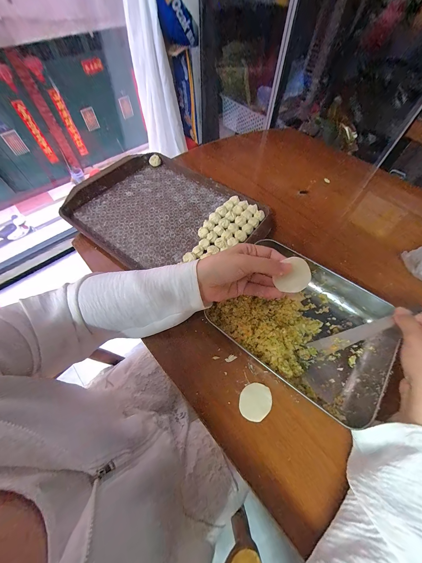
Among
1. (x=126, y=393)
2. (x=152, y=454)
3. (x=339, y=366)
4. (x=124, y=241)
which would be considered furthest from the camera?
(x=126, y=393)

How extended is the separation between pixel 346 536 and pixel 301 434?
0.09m

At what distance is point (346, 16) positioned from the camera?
657mm

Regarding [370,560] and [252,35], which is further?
[252,35]

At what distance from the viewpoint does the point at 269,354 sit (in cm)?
28.9

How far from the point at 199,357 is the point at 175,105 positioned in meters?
1.38

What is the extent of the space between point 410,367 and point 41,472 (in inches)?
15.79

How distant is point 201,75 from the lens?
1.07 metres

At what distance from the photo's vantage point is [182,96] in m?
1.12

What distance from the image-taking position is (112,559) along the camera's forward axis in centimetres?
19.1

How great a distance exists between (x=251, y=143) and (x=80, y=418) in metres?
0.81

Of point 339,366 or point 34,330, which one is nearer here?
point 34,330

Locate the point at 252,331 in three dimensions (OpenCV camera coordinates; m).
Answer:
(0.060, 0.071, 0.299)

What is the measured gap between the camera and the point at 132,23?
3.200 feet

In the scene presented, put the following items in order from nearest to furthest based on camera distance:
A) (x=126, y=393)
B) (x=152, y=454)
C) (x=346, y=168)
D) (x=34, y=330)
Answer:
1. (x=34, y=330)
2. (x=152, y=454)
3. (x=126, y=393)
4. (x=346, y=168)

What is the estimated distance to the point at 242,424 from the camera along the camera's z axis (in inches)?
10.99

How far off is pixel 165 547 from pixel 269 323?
0.29 meters

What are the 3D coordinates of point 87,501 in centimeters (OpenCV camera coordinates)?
(-12.3, 22.0, 20.8)

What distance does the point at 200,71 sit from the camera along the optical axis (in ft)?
3.49

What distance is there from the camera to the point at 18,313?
0.27m

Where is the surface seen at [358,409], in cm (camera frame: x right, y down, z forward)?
(19.1, 16.6, 26.9)

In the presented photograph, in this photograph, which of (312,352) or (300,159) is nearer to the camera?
(312,352)

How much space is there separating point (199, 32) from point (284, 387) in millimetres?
1464
